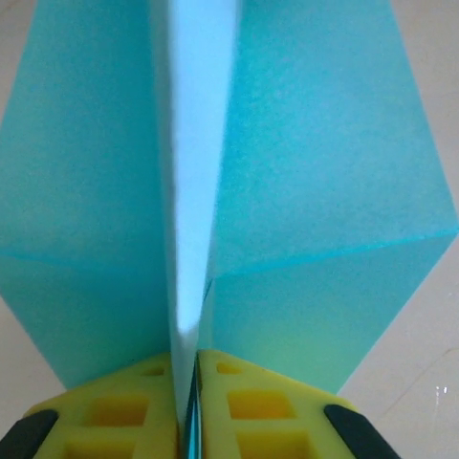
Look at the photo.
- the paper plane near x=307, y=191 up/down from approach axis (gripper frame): Up: 0.040 metres
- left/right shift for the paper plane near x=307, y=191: Right: 0.029 metres
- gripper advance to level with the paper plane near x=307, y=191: 0.018 metres
